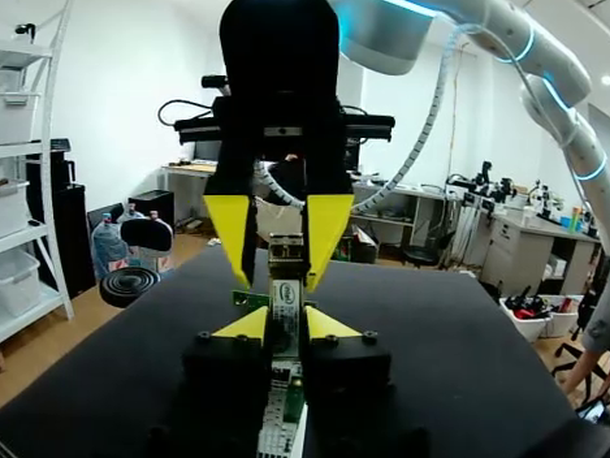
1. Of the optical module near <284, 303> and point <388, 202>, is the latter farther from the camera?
Yes
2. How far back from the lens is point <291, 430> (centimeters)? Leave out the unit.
13.7
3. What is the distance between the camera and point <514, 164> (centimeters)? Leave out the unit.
242.8
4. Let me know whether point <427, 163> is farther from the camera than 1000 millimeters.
Yes
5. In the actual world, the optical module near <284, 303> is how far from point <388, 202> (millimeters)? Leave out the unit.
2763
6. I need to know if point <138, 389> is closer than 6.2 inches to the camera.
No
